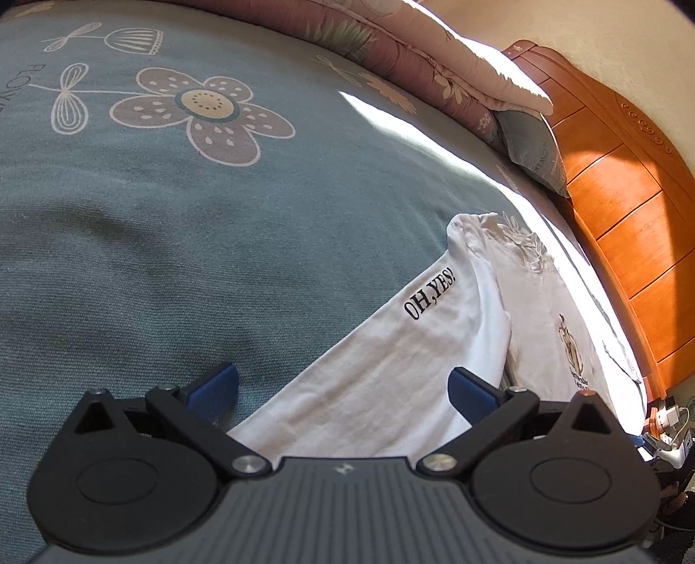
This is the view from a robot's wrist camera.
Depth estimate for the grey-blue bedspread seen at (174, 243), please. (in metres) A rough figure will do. Depth: 0.16 m.
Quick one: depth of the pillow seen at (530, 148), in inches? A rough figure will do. Depth: 33 in.
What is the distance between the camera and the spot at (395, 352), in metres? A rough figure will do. 0.20 m or so.
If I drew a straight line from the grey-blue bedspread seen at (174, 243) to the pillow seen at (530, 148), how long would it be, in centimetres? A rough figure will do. It comes to 108 cm.
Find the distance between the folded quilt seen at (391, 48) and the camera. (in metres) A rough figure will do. Looks like 0.62 m.
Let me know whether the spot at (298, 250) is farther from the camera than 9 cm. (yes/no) yes
